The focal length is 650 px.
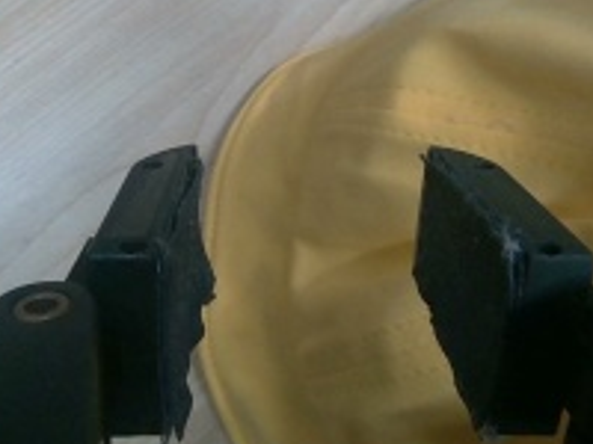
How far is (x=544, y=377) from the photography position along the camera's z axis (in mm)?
80

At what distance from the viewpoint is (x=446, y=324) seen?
96 millimetres

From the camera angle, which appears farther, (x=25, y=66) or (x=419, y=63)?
(x=25, y=66)

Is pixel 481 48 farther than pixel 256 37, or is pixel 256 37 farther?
pixel 256 37

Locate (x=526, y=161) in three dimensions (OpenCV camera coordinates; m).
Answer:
(0.053, -0.014, 0.153)

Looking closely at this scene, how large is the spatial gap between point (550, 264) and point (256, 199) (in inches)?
6.03

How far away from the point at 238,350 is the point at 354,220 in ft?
0.222

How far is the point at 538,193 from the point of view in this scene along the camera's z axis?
0.499ft

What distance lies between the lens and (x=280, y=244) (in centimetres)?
21.2

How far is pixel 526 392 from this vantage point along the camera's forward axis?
0.266 feet

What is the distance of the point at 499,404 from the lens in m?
0.082

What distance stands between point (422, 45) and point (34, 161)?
0.486 feet

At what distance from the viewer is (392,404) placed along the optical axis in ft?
0.542

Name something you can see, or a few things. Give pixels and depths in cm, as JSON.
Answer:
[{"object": "brim", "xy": [321, 270], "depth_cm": 19.1}]

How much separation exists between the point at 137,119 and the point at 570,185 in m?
0.154

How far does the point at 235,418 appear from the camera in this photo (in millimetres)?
221

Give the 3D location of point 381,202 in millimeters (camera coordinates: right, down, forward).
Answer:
(22, -5, 174)
